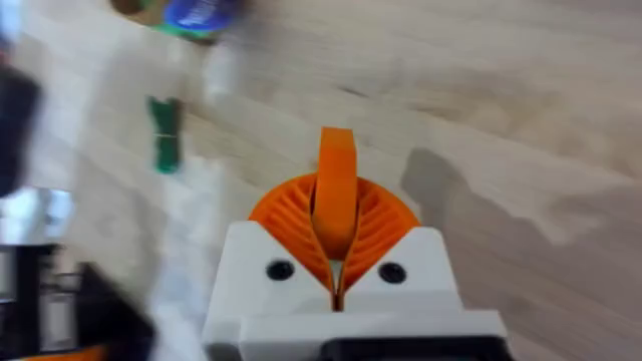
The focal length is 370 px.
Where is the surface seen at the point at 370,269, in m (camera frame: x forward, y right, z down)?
(0.148, 0.018, 0.038)

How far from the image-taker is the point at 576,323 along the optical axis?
0.261 m

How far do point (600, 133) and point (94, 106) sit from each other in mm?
664

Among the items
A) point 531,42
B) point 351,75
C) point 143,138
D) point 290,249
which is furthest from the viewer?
point 143,138

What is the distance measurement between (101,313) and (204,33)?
38.8 centimetres

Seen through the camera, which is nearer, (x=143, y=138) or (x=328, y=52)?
(x=328, y=52)

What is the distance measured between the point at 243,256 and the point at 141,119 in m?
0.460

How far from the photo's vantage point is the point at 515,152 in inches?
11.52

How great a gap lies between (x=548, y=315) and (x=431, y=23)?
261 mm

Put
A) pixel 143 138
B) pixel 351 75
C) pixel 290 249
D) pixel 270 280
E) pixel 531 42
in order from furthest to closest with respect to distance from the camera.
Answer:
pixel 143 138, pixel 351 75, pixel 531 42, pixel 290 249, pixel 270 280

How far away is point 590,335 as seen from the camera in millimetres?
256

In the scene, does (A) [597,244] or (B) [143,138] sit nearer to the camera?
(A) [597,244]

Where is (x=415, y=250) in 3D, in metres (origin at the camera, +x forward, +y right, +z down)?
(0.150, 0.037, 0.031)

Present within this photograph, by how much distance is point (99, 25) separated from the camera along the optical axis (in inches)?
23.86

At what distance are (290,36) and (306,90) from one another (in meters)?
0.070

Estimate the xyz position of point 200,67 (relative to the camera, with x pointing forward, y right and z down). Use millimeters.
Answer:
(478, -163, -141)

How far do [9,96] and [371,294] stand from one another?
83.0cm

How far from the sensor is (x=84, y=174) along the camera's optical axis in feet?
1.933

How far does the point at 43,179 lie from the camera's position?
652 mm

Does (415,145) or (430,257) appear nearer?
(430,257)

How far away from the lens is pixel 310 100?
0.392 metres

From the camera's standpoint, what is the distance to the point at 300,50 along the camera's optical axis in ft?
1.325

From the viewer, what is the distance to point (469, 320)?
0.113 metres
